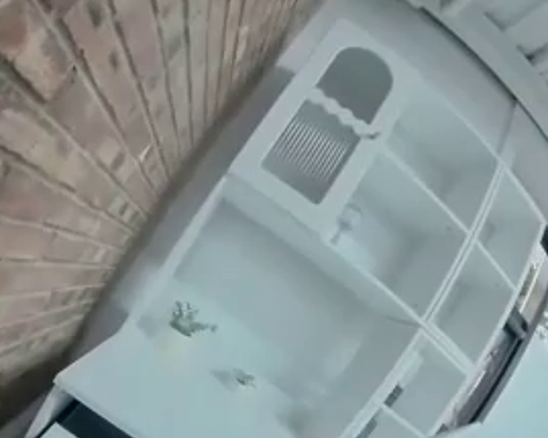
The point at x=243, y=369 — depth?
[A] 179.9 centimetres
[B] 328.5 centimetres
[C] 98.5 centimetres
[C] 98.5 centimetres
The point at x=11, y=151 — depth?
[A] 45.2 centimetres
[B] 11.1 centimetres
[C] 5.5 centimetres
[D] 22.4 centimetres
[D] 22.4 centimetres
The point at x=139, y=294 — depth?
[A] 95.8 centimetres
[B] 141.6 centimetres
[A] 95.8 centimetres
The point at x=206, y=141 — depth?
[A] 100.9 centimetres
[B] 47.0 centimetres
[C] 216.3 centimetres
[A] 100.9 centimetres
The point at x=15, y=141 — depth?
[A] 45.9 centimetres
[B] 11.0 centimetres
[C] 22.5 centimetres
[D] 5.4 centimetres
[C] 22.5 centimetres
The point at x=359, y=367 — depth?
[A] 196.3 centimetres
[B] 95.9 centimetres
[B] 95.9 centimetres
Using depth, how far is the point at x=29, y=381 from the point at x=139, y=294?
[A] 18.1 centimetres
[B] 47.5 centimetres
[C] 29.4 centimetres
[B] 47.5 centimetres
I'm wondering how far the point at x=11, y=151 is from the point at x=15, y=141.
1.0 centimetres
